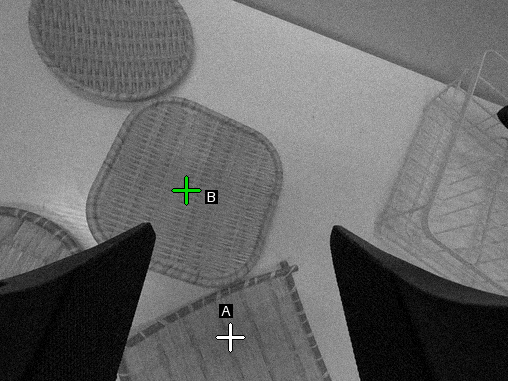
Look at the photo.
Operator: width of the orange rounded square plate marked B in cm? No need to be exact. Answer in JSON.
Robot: {"estimate_cm": 20}
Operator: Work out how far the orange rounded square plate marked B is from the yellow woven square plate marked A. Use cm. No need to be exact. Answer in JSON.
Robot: {"estimate_cm": 18}
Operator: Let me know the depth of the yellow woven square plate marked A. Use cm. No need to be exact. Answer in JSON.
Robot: {"estimate_cm": 35}
